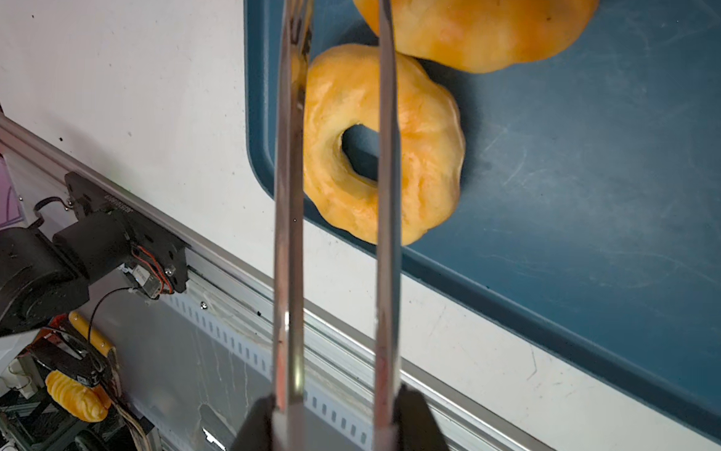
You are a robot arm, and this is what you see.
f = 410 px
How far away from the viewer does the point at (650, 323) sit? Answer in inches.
8.4 inches
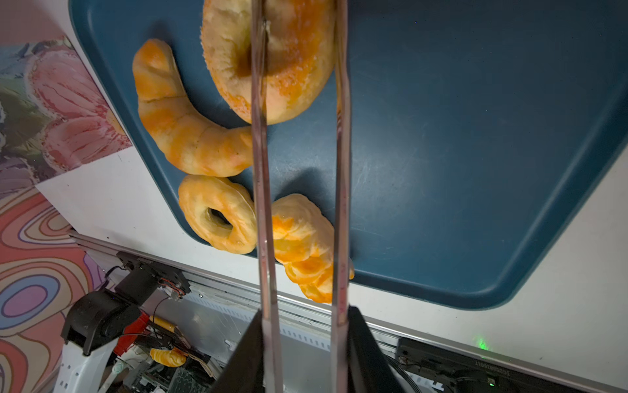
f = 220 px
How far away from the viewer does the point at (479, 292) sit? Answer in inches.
8.2 inches
